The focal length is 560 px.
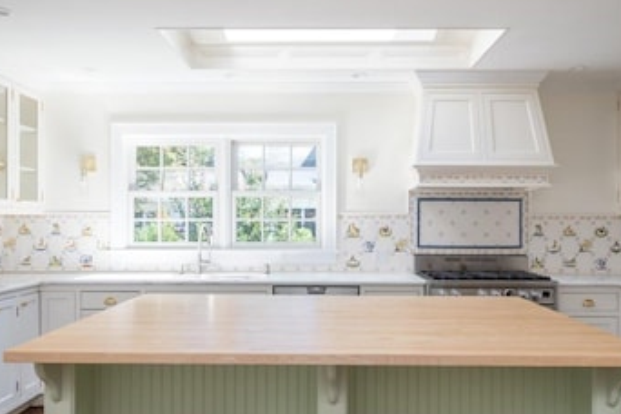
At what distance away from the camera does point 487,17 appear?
294 centimetres

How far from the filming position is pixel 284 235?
4645mm

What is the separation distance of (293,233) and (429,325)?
2680mm

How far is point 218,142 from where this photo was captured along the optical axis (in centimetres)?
465

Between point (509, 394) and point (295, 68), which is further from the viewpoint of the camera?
point (295, 68)

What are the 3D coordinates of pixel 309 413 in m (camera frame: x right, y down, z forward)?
(0.00, 0.77, 2.04)

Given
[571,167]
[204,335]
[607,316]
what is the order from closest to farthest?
1. [204,335]
2. [607,316]
3. [571,167]

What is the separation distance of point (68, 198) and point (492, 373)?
12.4ft

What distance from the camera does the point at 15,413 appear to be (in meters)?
3.72

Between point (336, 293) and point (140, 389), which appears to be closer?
point (140, 389)

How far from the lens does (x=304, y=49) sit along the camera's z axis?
3937mm

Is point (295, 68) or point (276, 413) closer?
point (276, 413)

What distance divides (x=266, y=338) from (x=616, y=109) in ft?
12.7

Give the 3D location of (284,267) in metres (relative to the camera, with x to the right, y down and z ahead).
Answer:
(-0.21, 0.50, 4.55)

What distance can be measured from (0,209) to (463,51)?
3.37 m

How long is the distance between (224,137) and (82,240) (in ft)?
4.72

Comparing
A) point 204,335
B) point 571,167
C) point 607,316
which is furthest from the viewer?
point 571,167

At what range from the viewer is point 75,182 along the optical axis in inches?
182

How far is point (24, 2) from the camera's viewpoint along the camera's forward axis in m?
2.82

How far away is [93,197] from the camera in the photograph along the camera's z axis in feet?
15.2

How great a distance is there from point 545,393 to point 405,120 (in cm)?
288

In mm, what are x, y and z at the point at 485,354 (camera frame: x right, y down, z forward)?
(518, 438, 1620)

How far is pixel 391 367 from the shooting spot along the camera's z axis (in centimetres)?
204
